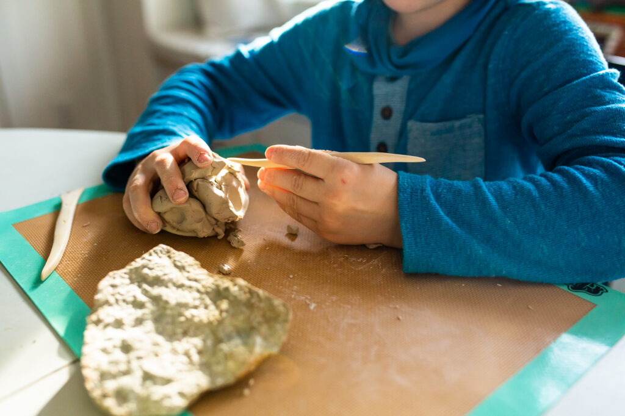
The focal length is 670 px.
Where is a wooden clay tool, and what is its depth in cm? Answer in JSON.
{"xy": [344, 155], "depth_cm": 50.0}
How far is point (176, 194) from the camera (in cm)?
51.1
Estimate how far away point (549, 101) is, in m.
0.53
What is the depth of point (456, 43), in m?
0.59
